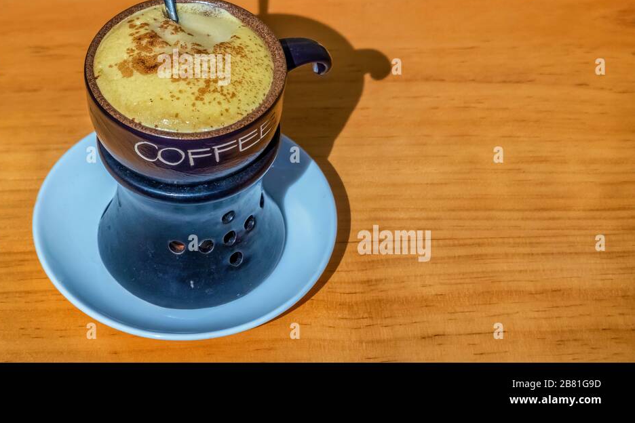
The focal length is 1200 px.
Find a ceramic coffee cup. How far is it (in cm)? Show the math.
Pixel: (207, 144)
Endpoints: (106, 149), (331, 61)
Span in pixels = √((331 - 106)² + (149 - 61)²) = 242 px
Actual span ≈ 9.7 cm
Depth = focal length × actual span / span in pixels = 1200 × 9.7 / 242 = 48.1 cm
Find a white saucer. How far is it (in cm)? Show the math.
Pixel: (143, 318)
Endpoints: (34, 244), (331, 249)
Span in pixels = √((331 - 34)² + (249 - 244)²) = 297 px
Actual span ≈ 13.6 cm
Depth = focal length × actual span / span in pixels = 1200 × 13.6 / 297 = 54.9 cm
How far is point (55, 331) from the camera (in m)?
0.55
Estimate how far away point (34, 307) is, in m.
0.56
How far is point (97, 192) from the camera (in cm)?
57.9
